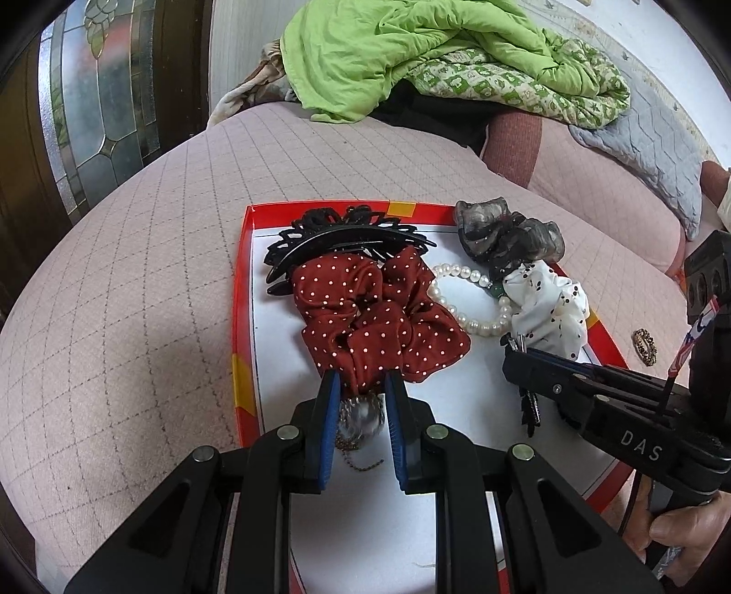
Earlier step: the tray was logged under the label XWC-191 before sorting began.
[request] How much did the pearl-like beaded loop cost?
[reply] Can't tell from the photo.
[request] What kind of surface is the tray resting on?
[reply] It is resting on a bed with a pale pinkish quilted cover.
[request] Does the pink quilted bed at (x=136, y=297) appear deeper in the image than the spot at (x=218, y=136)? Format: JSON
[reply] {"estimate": false}
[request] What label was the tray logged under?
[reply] The tray was logged under the label XWC-191.
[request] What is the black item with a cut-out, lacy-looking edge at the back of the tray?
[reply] A decorative hair clip
